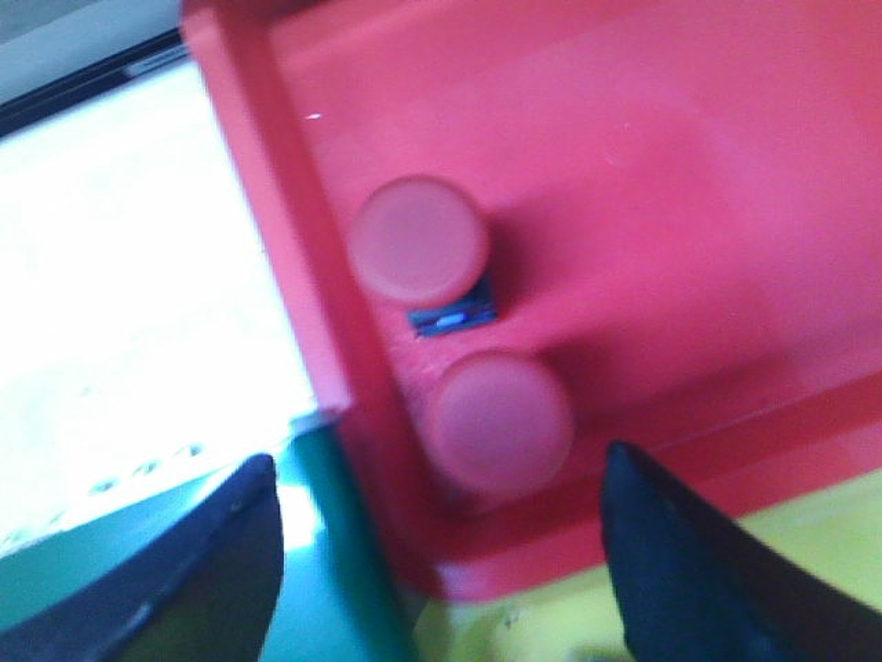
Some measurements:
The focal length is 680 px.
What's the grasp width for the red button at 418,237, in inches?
1.5
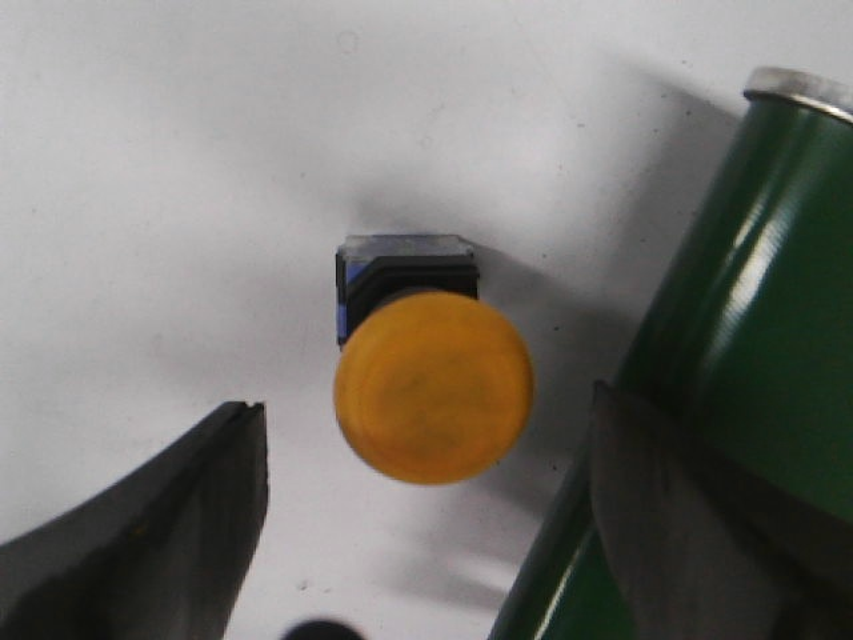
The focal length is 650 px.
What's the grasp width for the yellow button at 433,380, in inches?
1.5
